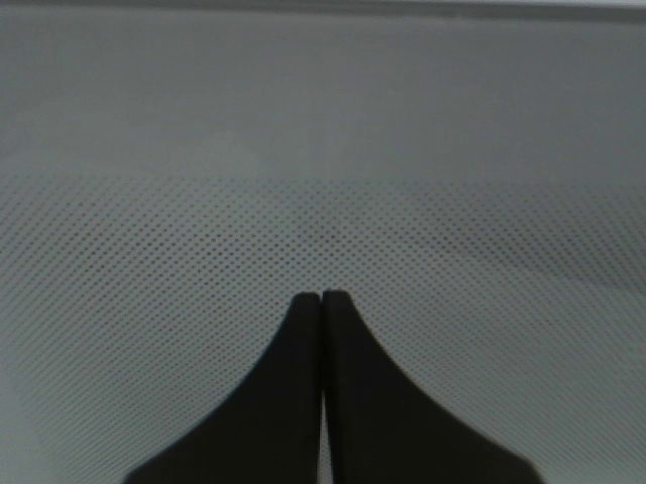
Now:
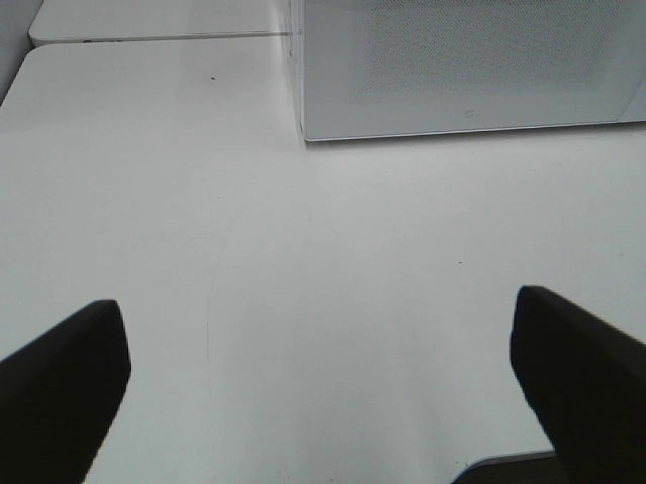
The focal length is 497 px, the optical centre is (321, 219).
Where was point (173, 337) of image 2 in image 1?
out of view
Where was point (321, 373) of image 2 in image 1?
out of view
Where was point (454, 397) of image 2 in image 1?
out of view
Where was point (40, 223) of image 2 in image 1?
out of view
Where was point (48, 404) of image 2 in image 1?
on the gripper
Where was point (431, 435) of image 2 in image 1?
out of view
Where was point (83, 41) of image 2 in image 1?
out of view
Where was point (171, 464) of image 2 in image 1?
out of view
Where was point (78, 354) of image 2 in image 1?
on the gripper
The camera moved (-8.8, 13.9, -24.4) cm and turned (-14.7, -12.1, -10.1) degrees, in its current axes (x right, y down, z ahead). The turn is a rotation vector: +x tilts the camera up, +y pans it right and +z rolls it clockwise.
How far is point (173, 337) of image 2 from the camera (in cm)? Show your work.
In image 1: out of view, so can't triangulate
Estimated depth ≈ 40.6 cm
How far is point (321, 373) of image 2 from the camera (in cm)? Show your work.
In image 1: out of view, so can't triangulate
Estimated depth ≈ 38.8 cm
